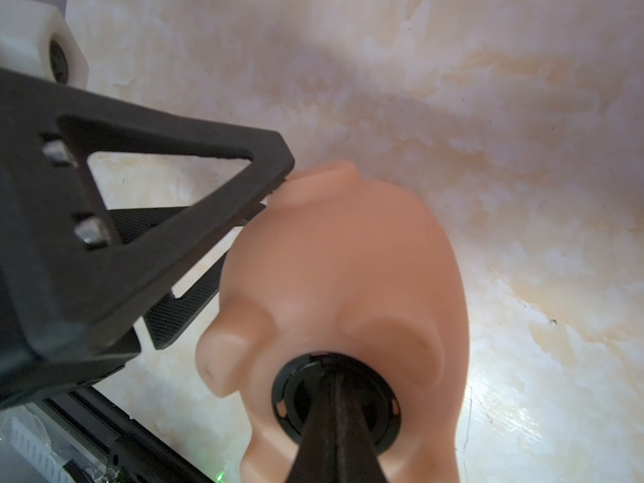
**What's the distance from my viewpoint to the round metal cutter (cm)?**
The camera can't see the round metal cutter from here.

**Give a pixel on the black plug, and its distance along the optical axis in cm.**
column 288, row 408, 9.0cm

**From the camera, how far is the point at column 251, row 406 (cm)?**
approx. 9.3cm

